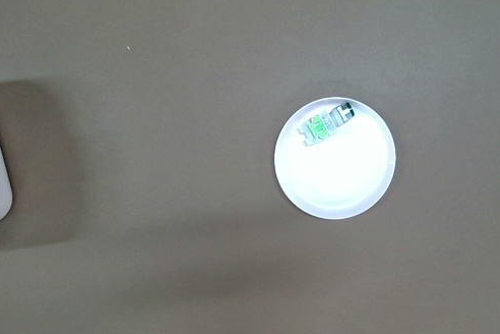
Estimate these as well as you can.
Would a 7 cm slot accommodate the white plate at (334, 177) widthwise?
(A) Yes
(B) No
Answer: B
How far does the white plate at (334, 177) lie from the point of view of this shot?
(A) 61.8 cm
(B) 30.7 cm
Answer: A
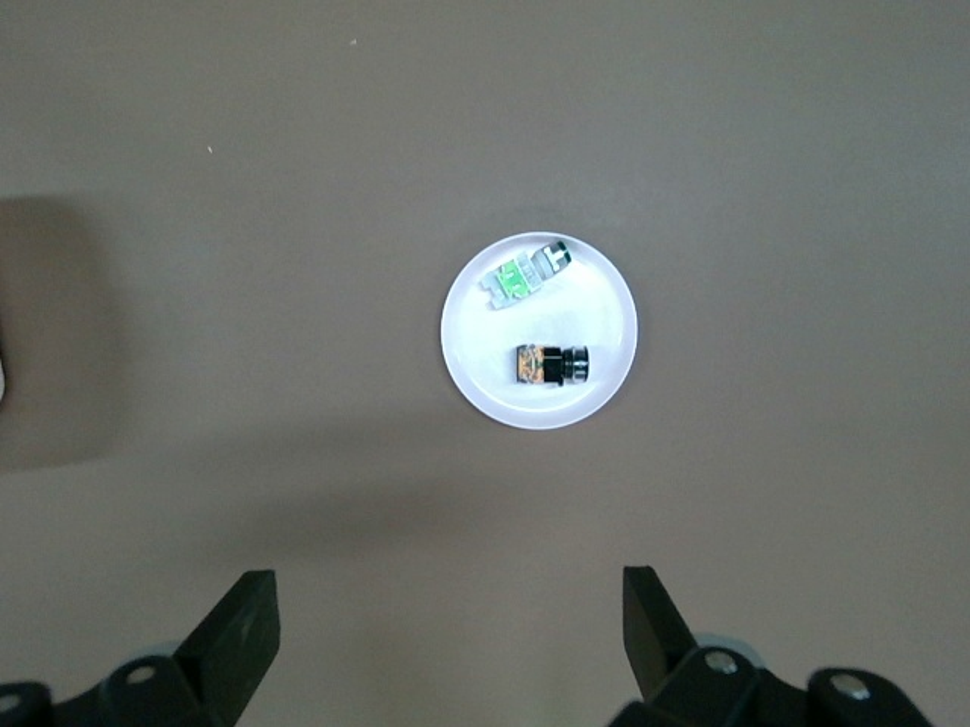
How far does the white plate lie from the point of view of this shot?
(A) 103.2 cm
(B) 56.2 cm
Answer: B
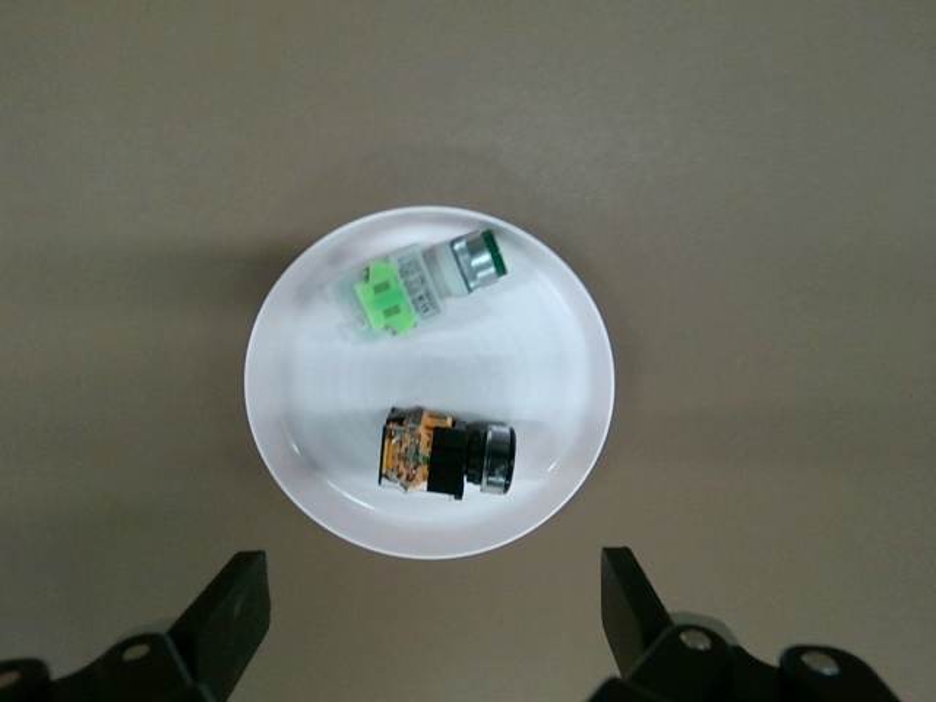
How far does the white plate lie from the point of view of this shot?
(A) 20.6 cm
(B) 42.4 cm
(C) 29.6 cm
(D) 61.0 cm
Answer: C
